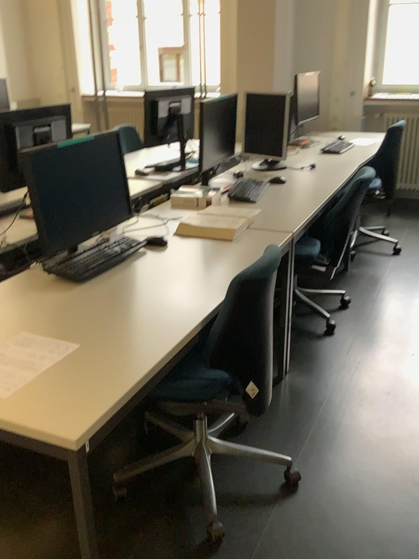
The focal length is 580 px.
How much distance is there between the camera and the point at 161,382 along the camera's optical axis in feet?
6.60

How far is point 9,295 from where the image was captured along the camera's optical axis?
2028 mm

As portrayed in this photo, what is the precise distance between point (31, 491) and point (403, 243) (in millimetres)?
3717

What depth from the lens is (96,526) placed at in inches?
77.1

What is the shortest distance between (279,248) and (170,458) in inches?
37.0

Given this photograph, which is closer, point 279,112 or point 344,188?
point 344,188

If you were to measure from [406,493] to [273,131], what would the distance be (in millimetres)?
2615

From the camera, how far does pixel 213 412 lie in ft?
6.50

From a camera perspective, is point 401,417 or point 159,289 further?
point 401,417

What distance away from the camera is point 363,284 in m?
4.07

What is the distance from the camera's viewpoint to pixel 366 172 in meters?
4.04

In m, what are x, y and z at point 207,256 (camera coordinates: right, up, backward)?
(-0.01, 0.09, -2.38)

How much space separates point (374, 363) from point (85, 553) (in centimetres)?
197

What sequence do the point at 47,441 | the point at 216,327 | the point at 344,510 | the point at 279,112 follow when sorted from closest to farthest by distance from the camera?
1. the point at 47,441
2. the point at 216,327
3. the point at 344,510
4. the point at 279,112

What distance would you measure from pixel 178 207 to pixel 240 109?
106 cm

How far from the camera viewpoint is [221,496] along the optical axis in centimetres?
209

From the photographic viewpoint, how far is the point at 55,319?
6.02ft

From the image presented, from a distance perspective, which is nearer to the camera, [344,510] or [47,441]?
[47,441]

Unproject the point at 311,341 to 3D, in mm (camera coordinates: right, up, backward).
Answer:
(568, -344, -3233)

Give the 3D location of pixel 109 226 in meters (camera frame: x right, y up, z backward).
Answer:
(-0.40, 0.21, -2.33)

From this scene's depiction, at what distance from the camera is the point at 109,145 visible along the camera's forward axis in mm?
2271

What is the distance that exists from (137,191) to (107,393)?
242 cm

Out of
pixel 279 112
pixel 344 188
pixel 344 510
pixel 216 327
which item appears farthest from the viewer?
pixel 279 112
